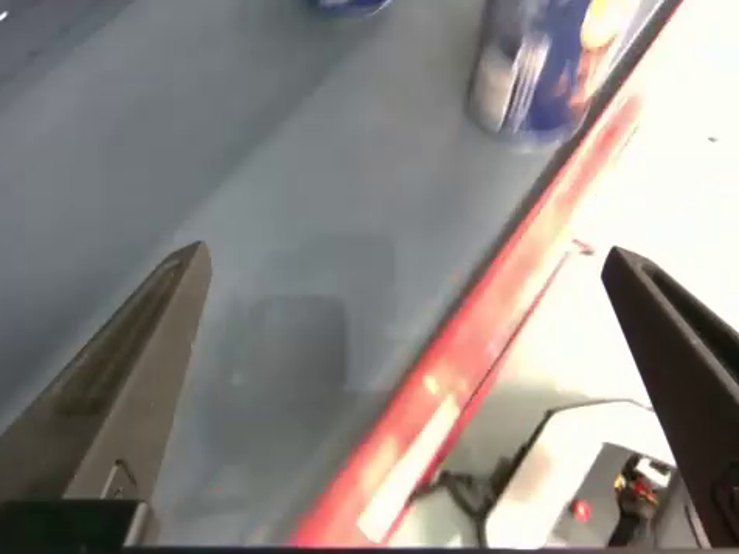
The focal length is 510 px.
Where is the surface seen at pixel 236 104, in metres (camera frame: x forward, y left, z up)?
(0.316, 0.082, 0.107)

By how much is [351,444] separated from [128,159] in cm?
21.6

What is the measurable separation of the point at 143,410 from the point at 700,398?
0.101m

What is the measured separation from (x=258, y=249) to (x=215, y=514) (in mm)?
128

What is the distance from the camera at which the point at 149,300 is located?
0.105m

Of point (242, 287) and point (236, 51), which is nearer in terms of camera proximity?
point (242, 287)

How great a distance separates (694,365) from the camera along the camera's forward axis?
0.304 feet

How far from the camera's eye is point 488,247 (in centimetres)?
25.5

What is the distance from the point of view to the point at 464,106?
0.981ft

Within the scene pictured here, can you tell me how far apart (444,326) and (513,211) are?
0.238 ft

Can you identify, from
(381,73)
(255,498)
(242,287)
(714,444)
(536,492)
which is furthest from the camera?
(536,492)

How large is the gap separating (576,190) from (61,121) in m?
0.318

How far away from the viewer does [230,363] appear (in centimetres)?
24.3

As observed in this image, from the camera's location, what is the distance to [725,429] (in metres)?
0.084

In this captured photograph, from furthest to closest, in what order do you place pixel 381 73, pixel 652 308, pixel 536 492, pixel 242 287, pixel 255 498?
pixel 536 492 > pixel 381 73 > pixel 242 287 > pixel 255 498 > pixel 652 308

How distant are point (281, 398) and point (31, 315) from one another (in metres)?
0.144

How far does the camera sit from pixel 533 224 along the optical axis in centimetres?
26.1

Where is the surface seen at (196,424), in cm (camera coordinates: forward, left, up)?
(23.2, 7.9, -6.8)

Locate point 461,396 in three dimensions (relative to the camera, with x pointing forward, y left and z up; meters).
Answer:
(0.252, -0.047, -0.060)

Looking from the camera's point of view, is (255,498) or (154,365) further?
(255,498)

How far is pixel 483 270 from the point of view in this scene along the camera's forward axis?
0.250 meters

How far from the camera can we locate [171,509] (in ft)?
0.712

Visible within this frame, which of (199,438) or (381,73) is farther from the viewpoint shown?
(381,73)
